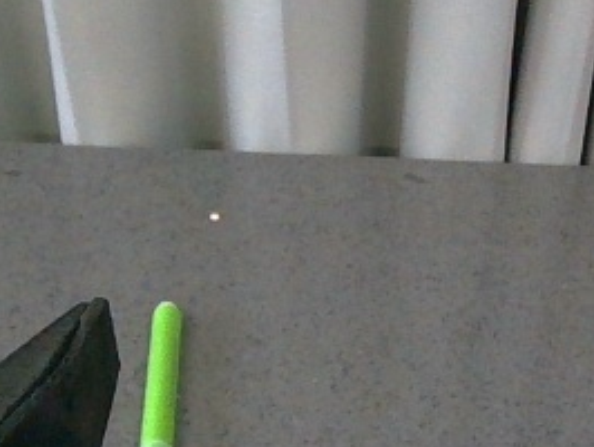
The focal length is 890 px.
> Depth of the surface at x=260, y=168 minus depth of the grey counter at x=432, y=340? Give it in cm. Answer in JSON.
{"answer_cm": 15.1}
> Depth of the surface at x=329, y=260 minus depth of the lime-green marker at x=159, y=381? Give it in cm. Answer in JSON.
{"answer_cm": 9.6}
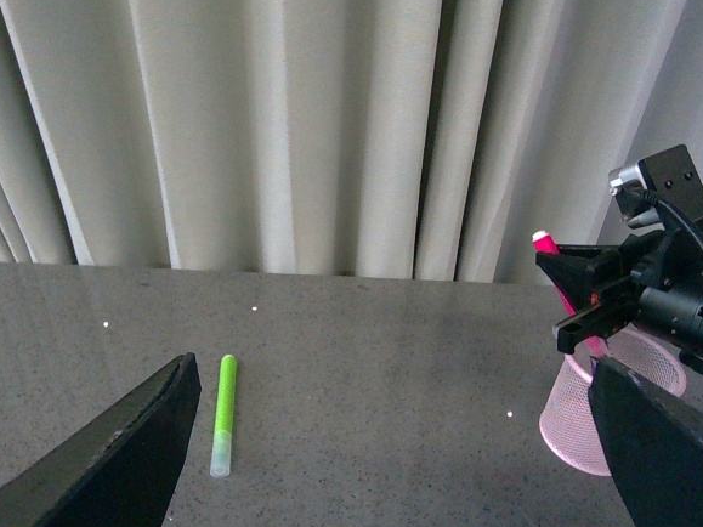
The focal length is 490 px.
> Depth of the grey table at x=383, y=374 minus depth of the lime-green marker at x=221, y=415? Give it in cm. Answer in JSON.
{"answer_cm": 7.5}
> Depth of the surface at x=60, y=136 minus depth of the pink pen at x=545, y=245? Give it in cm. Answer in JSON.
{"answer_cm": 21.3}
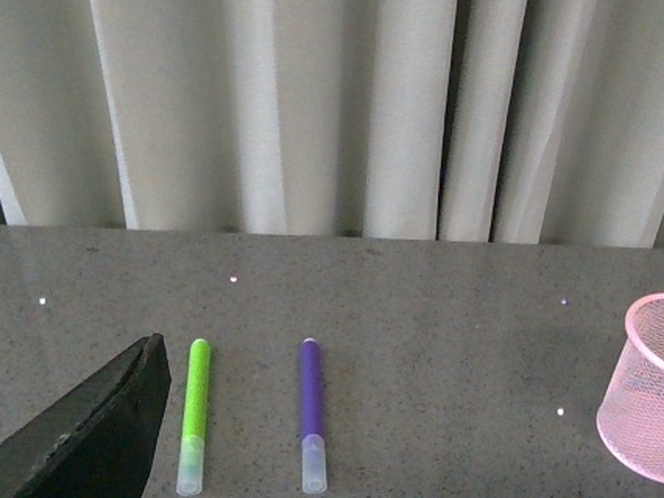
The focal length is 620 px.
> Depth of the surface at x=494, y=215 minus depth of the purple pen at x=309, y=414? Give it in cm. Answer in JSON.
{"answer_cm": 22.6}
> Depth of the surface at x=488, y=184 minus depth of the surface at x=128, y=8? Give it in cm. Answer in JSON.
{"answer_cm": 8.9}
